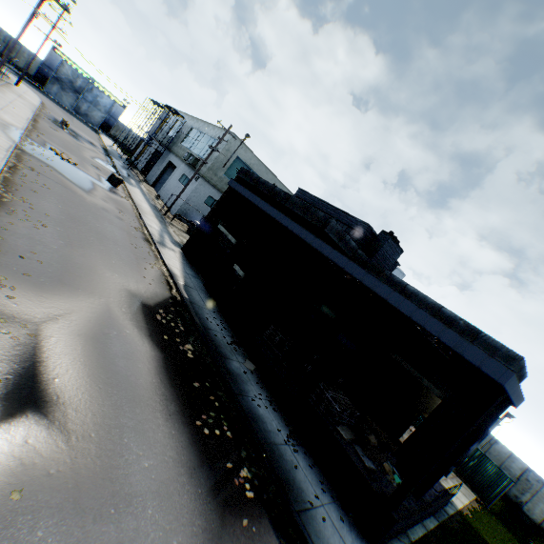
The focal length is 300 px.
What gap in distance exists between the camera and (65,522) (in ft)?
14.6

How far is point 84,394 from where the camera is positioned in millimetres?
6468

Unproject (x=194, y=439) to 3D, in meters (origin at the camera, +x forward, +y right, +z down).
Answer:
(7.53, -1.91, 4.15)

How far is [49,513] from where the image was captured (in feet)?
14.5

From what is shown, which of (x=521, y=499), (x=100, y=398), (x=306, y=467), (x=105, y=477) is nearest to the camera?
(x=105, y=477)

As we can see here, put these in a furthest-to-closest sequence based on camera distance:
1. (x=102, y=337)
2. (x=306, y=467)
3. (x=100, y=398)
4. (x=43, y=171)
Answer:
(x=43, y=171), (x=306, y=467), (x=102, y=337), (x=100, y=398)

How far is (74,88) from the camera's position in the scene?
4822 cm

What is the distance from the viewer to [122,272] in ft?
41.6

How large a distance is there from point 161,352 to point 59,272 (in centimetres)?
405

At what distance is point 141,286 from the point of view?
12.8 metres

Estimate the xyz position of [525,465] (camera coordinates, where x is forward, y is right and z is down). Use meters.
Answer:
(24.03, 20.12, 15.35)

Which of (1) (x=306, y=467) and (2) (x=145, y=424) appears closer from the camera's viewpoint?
(2) (x=145, y=424)

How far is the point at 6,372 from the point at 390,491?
426 inches

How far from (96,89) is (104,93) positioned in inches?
45.7

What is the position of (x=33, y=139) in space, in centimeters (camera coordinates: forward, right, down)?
(2040, -1584, -881)

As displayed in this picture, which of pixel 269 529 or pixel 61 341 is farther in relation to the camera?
pixel 61 341

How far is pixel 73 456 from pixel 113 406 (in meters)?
1.47

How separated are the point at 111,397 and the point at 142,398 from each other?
2.59 ft

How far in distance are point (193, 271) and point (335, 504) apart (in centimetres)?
1417

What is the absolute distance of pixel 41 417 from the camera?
5.47 meters

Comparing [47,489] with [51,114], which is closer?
[47,489]

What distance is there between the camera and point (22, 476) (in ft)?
14.9

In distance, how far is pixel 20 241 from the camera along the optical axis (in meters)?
9.58
